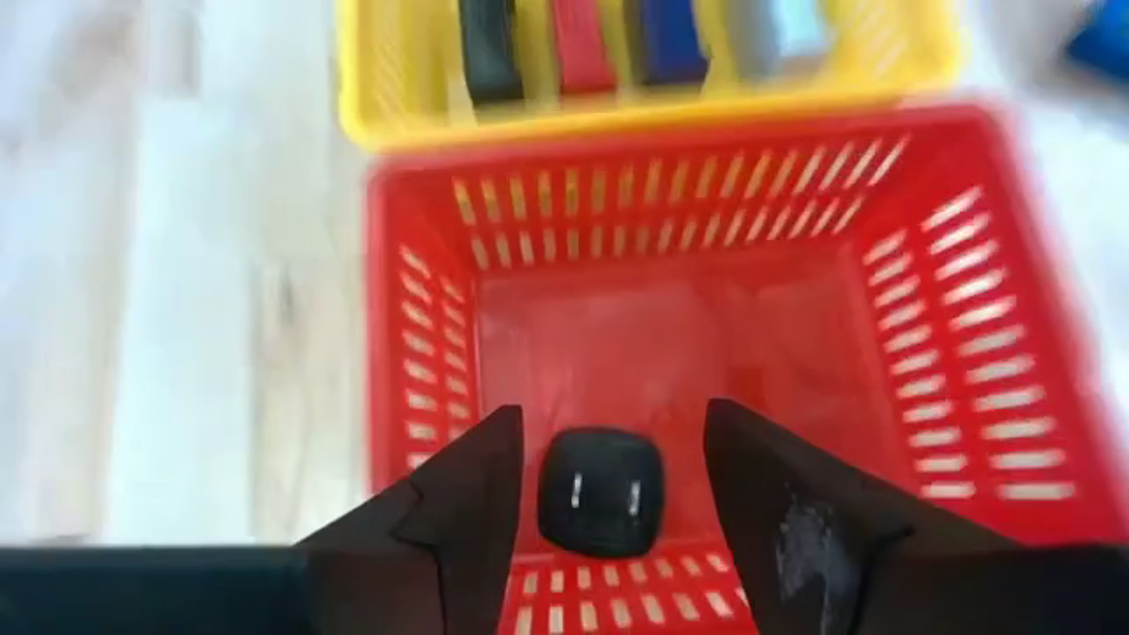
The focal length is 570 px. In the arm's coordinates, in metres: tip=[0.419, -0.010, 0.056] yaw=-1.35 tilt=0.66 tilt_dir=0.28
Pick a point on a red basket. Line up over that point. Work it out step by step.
Red basket: pixel (785, 265)
Going straight down, the gripper lands at: (613, 451)
Gap right in the image: about 0.057 m
Gap up in the image: about 0.057 m
Image right, in the arm's axes = (cos(yaw), sin(yaw)) = (cos(-1.35), sin(-1.35)) = (0.219, -0.976)
Image up, in the arm's axes = (-sin(yaw), cos(yaw)) = (0.976, 0.219)
Move = gap right * image right + gap up * image up = 0.057 * (0.219, -0.976) + 0.057 * (0.976, 0.219) = (0.068, -0.043) m
New position = tip + move = (0.419, -0.010) + (0.068, -0.043) = (0.487, -0.053) m
Length of the move = sqrt(0.068^2 + (-0.043)^2) = 0.080 m
Lined up before the move (within 0.02 m)? 0.080 >= 0.02, so no
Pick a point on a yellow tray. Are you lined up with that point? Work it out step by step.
Yellow tray: pixel (895, 53)
Going straight down, the gripper lands at: (613, 451)
Gap right in the image: about 0.079 m
Gap up in the image: about 0.100 m
Image right, in the arm's axes = (cos(yaw), sin(yaw)) = (cos(-1.35), sin(-1.35)) = (0.219, -0.976)
Image up, in the arm's axes = (-sin(yaw), cos(yaw)) = (0.976, 0.219)
Move = gap right * image right + gap up * image up = 0.079 * (0.219, -0.976) + 0.100 * (0.976, 0.219) = (0.115, -0.055) m
New position = tip + move = (0.419, -0.010) + (0.115, -0.055) = (0.534, -0.065) m
Length of the move = sqrt(0.115^2 + (-0.055)^2) = 0.127 m
Lined up (within 0.02 m)? 0.127 >= 0.02, so no
